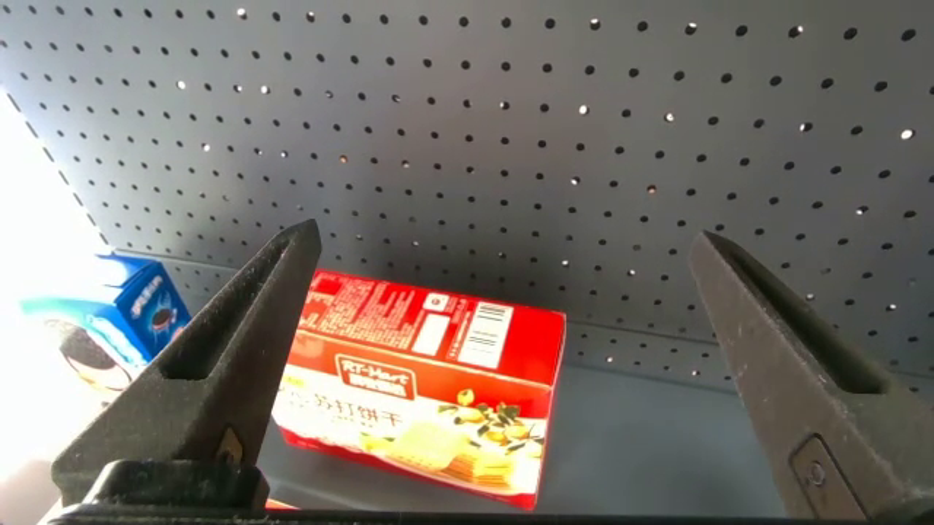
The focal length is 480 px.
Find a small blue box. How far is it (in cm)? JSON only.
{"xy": [111, 308], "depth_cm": 32.2}
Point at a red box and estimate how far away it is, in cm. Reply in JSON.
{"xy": [416, 391], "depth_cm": 28.3}
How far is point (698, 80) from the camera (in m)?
0.268
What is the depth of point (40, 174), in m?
0.479
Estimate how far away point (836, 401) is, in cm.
7.8
